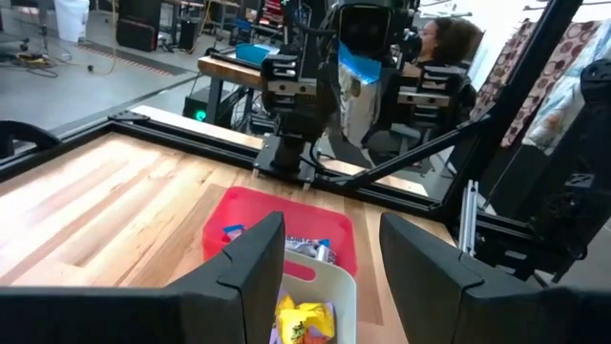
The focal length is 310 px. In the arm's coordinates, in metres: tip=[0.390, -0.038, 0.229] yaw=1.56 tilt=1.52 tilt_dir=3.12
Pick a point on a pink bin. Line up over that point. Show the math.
Pink bin: pixel (310, 222)
Spot straight below the gripper: below the image
Gap right in the image ≈ 0.042 m
Gap up in the image ≈ 0.300 m
Image right, in the arm's axes = (cos(yaw), sin(yaw)) = (cos(1.56), sin(1.56)) = (0.011, 1.000)
Image up, in the arm's axes = (-sin(yaw), cos(yaw)) = (-1.000, 0.011)
Move = gap right · image right + gap up · image up = 0.042 · (0.011, 1.000) + 0.300 · (-1.000, 0.011) = (-0.300, 0.045) m
New position = tip + move = (0.390, -0.038) + (-0.300, 0.045) = (0.090, 0.007) m
Distance to move = √((-0.300)² + 0.045²) = 0.303 m
Lined up already (within 0.02 m)? 0.303 ≥ 0.02, so no
